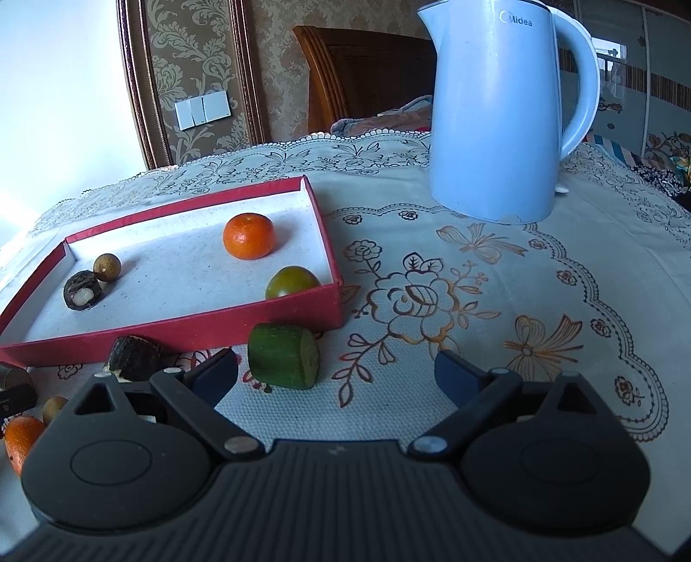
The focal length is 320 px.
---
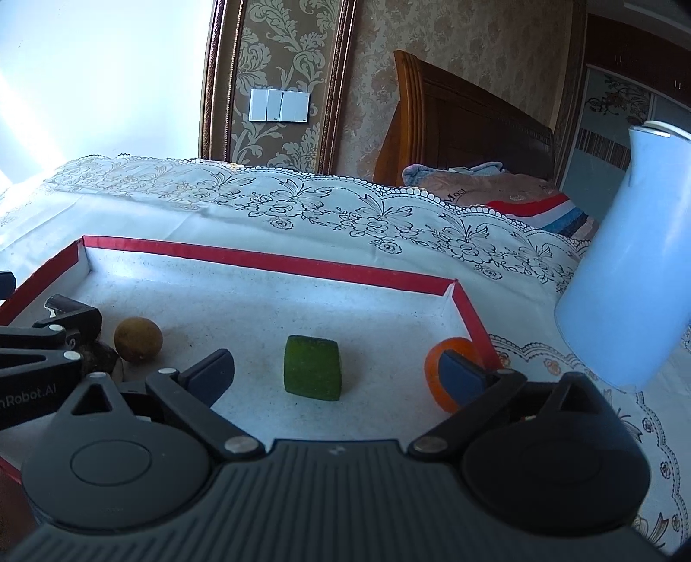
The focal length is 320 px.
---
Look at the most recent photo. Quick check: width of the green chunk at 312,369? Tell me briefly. My estimate is 3.0 centimetres.
